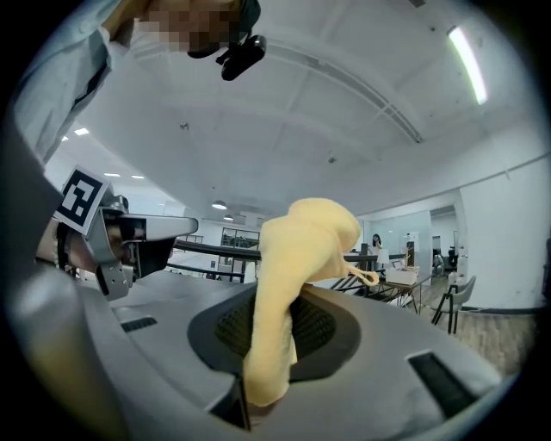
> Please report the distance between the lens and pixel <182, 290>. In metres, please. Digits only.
0.63
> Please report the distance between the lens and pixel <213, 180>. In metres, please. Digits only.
5.46
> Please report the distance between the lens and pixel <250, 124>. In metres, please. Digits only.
2.71
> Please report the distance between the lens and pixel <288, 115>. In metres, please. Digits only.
2.37
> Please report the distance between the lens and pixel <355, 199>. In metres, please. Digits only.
3.94
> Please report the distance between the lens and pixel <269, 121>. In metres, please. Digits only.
2.60
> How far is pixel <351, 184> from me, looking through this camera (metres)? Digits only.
4.07
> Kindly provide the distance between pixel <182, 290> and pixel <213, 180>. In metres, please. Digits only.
5.77
